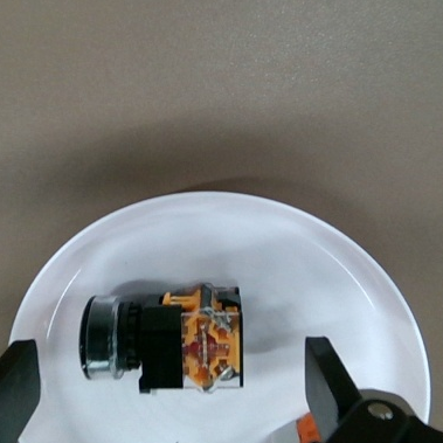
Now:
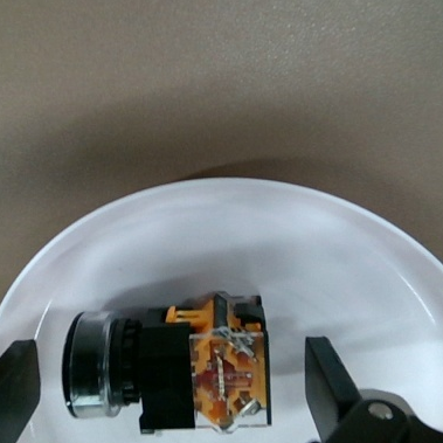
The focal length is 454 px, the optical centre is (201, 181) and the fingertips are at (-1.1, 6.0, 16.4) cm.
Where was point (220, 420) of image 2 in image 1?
[203, 382]
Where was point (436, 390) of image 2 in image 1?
[375, 366]
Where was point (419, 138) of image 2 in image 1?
[366, 165]
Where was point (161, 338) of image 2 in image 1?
[159, 316]
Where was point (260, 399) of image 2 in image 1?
[234, 366]
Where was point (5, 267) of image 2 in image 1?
[30, 258]
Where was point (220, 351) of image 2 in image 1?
[205, 327]
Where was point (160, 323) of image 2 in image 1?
[158, 304]
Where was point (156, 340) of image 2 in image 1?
[155, 318]
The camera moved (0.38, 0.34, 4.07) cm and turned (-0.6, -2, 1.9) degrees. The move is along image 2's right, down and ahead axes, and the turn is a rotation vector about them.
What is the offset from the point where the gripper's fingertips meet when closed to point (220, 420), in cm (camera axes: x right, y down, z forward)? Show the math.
In image 1: (203, 382)
Lens distortion: small
With the camera's turn undone = (203, 382) rotated by (0.6, 2, -1.9) degrees = (225, 376)
Parallax in y = 376 - 420 = -44 px
Pixels from centre = 376 - 181 = 195 px
Depth = (focal length · move down - pixels from centre · move ahead) / parallax = (454 · 0.34 - 195 · 4.07) / (-44) = (154.36 - 793.65) / (-44) = -639.29 / (-44) = 14.5 cm
Right of the camera = (x - centre x) · depth / focal length = (220 - 201) · 14.5 / 454 = 0.6 cm
Down from the camera = (y - centre y) · depth / focal length = (420 - 181) · 14.5 / 454 = 7.6 cm
Offset = (right, down, depth) - fingertips = (0.6, 7.6, 14.5) - (-1.1, 6.0, 16.4) = (1.7, 1.6, -1.9) cm
Is that point where the fingertips would close? maybe
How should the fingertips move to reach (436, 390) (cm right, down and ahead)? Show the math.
In image 1: (375, 366)
Lens distortion: small
With the camera's turn undone = (375, 366) rotated by (0.6, 2, -1.9) degrees = (399, 357)
Parallax in x = 399 - 436 = -37 px
Pixels from centre = 399 - 201 = 198 px
Depth = (focal length · move right - pixels from centre · move ahead) / parallax = (454 · 0.38 - 198 · 4.07) / (-37) = (172.52 - 805.86) / (-37) = -633.34 / (-37) = 17.1 cm
Right of the camera ≈ 9.0 cm
Down from the camera ≈ 8.0 cm
Offset = (right, down, depth) - fingertips = (9.0, 8.0, 17.1) - (-1.1, 6.0, 16.4) = (10.1, 2.0, 0.7) cm
Is that point where the fingertips would close? no
